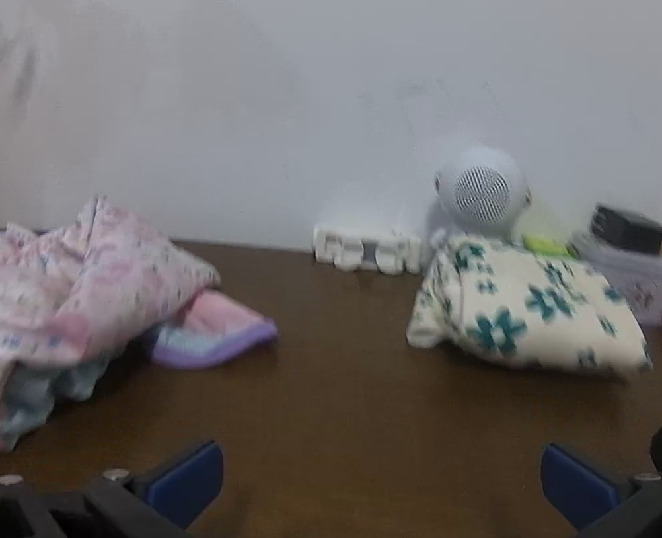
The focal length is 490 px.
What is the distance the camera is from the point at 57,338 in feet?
0.664

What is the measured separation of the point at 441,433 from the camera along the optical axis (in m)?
0.235

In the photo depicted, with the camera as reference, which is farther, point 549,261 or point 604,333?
point 549,261

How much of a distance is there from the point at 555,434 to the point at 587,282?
14.5 cm

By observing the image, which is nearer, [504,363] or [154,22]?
[504,363]

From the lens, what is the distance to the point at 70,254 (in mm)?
328

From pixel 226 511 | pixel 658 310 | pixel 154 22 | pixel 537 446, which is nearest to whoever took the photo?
pixel 226 511

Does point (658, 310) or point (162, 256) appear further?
point (658, 310)

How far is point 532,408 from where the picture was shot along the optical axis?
0.857 feet

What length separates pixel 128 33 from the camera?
466 mm

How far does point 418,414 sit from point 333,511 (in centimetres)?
8.6

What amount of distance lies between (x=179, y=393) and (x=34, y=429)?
84 millimetres

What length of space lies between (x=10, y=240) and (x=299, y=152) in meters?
0.283

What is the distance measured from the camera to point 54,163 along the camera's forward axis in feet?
1.714

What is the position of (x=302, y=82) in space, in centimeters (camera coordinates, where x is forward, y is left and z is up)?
(46.2, 3.1, 18.5)

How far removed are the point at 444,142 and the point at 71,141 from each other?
0.421m

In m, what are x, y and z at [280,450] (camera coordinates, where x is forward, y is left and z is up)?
(0.216, 0.025, -0.083)

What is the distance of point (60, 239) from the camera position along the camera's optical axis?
0.347 metres

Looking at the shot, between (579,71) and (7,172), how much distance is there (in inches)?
26.65

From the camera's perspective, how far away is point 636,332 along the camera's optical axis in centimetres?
27.2

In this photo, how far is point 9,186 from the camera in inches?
21.27

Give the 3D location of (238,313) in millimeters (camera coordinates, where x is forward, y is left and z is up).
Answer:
(315, 60, -28)

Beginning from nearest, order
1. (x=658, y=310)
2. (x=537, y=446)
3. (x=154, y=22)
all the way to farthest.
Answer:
(x=537, y=446) < (x=658, y=310) < (x=154, y=22)
